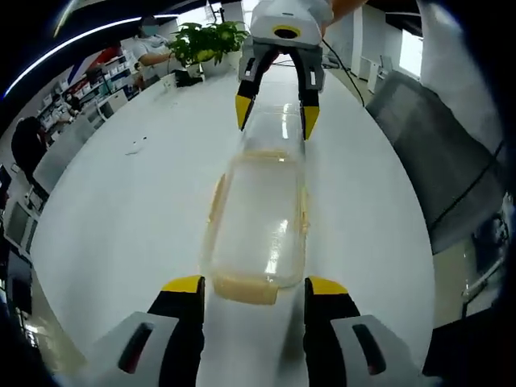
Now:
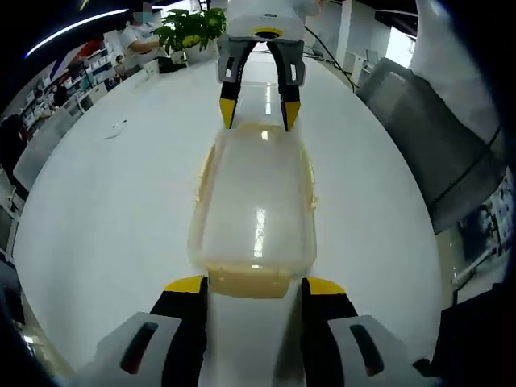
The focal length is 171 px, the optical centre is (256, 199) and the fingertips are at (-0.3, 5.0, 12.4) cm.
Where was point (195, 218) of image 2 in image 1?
[207, 236]
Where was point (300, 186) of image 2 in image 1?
[297, 212]
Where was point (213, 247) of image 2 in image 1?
[222, 262]
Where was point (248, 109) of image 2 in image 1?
[263, 132]
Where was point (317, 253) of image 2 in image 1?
[305, 270]
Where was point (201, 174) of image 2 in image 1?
[211, 201]
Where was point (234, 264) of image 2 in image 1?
[235, 275]
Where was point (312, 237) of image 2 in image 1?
[302, 257]
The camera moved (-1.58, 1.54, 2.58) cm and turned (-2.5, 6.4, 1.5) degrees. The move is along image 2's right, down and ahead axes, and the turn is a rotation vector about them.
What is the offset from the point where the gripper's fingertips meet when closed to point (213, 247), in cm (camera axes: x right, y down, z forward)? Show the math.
In image 1: (222, 262)
Lens distortion: small
Without the rotation = (222, 262) rotated by (2.5, -6.4, -1.5) degrees = (204, 256)
Shift in x = 204 − 213 = -9 px, too small to triangulate
Estimated depth ≈ 14.4 cm
Right of the camera ≈ -3.8 cm
Down from the camera ≈ 4.3 cm
Offset = (right, down, depth) − fingertips = (-3.8, 4.3, 14.4) − (-0.3, 5.0, 12.4) = (-3.5, -0.7, 2.0) cm
Is that point where the fingertips would close? no
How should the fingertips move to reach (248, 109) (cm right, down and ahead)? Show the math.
In image 1: (263, 132)
Lens distortion: too large to triangulate
Estimated depth ≈ 26.9 cm
Right of the camera ≈ -1.3 cm
Down from the camera ≈ -15.8 cm
Offset = (right, down, depth) − fingertips = (-1.3, -15.8, 26.9) − (-0.3, 5.0, 12.4) = (-1.0, -20.8, 14.5) cm
Is that point where the fingertips would close? no
